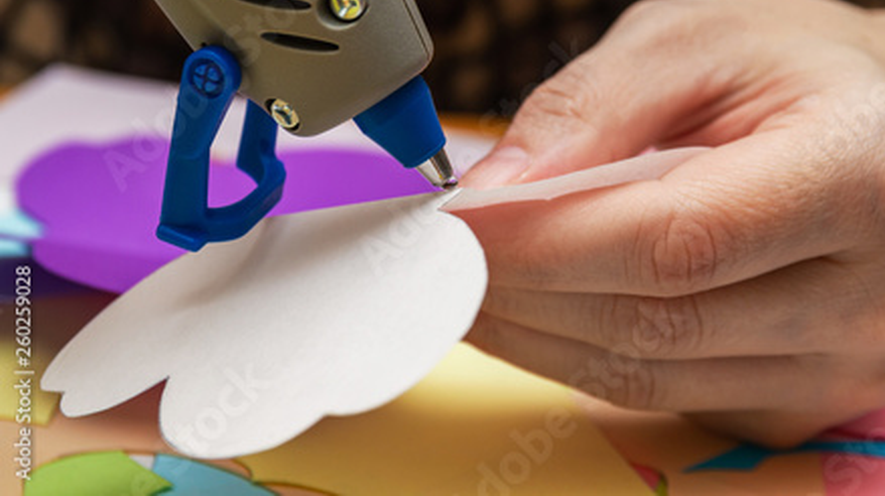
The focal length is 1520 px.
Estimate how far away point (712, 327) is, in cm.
27.5
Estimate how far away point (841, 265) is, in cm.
27.9
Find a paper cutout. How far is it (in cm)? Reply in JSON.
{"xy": [303, 363], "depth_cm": 24.3}
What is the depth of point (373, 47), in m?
0.239
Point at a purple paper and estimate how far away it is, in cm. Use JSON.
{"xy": [130, 202], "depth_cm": 35.4}
